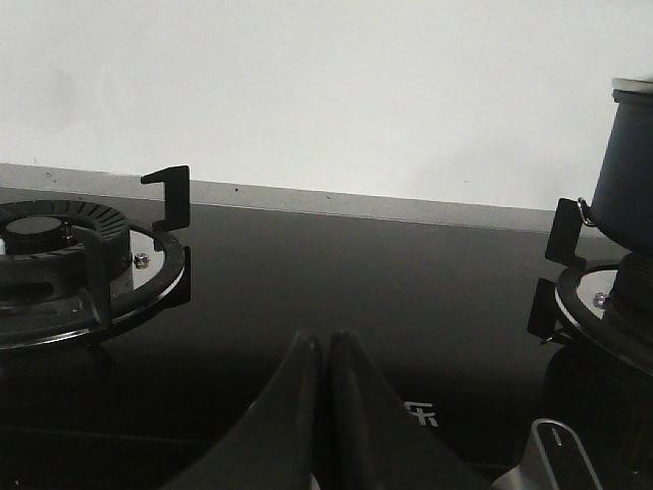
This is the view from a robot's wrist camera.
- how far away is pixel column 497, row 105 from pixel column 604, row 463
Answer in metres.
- 0.401 m
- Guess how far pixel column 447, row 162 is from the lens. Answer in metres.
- 0.567 m
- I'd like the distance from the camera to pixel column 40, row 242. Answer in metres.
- 0.310 m
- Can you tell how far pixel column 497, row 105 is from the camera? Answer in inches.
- 21.4 in
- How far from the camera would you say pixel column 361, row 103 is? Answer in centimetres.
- 54.5 cm
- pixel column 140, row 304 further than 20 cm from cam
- yes
